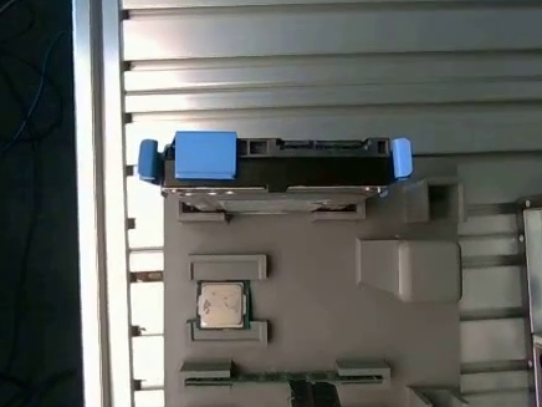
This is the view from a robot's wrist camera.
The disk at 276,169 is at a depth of 8.4 in.
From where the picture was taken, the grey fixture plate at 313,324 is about 14.0 in away.
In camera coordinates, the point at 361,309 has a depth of 14.1 in.
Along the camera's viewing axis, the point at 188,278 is 13.5 in out.
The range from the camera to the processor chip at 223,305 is 13.6 in.
